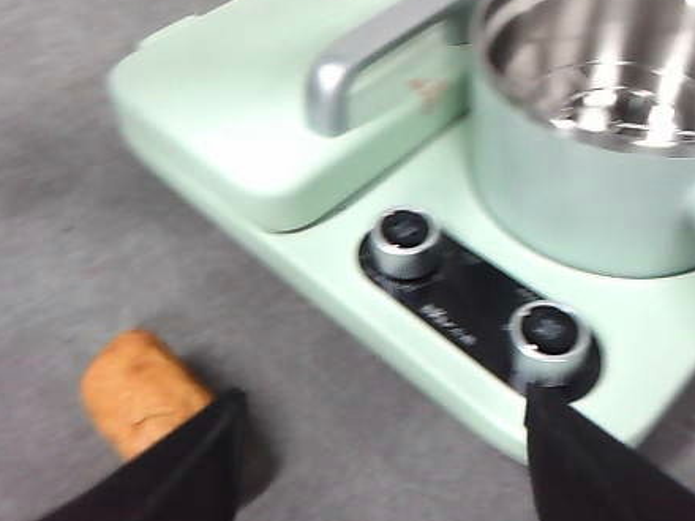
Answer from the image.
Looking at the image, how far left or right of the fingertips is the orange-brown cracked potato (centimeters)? 11.2cm left
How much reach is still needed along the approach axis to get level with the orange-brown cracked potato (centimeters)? 17.4cm
